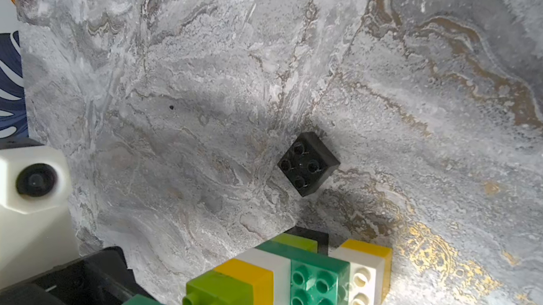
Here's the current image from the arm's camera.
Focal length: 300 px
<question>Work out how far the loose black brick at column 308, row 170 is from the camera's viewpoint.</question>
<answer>Depth: 0.214 metres.</answer>
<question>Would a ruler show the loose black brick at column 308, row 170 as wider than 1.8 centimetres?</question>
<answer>Yes.</answer>
